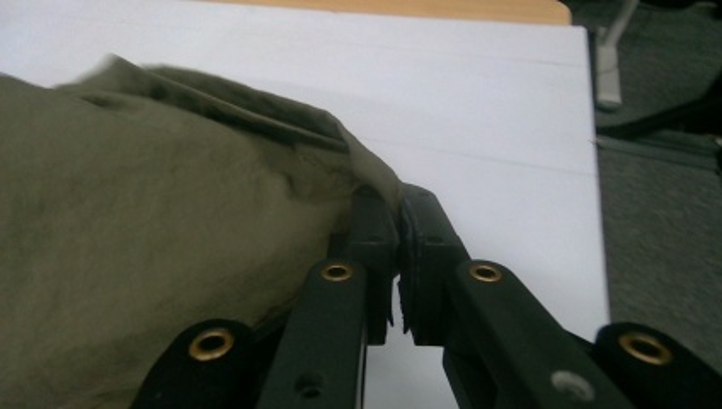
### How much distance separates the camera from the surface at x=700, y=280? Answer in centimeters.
~84.0 cm

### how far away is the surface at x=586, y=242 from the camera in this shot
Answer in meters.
~0.174 m

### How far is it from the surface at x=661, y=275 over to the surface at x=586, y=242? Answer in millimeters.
~914 mm

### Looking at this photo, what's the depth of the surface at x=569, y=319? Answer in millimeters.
~155 mm

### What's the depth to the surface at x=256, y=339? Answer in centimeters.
~6.3 cm

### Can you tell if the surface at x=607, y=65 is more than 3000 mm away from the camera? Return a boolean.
False

